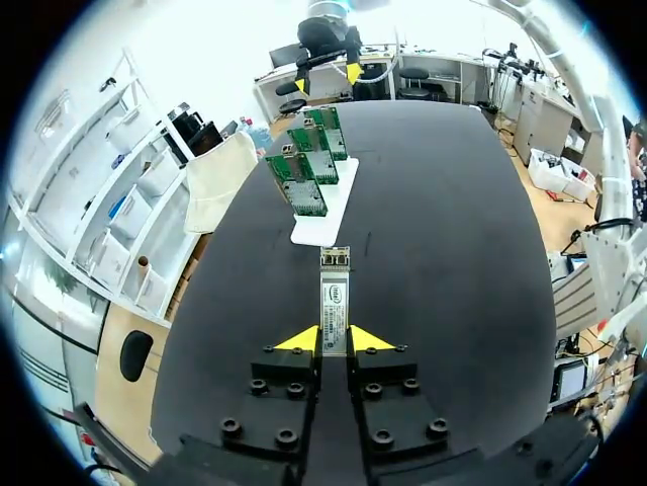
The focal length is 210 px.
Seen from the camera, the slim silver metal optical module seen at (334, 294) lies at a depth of 101 mm.
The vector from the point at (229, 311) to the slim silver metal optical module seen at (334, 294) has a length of 294 mm.
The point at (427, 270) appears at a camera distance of 283 mm.
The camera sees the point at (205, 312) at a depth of 330 mm.
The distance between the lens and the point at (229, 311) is 320 mm.
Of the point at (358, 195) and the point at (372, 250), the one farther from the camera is the point at (358, 195).
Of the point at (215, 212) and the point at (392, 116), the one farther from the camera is the point at (215, 212).
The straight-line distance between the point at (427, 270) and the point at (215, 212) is 1245 mm.
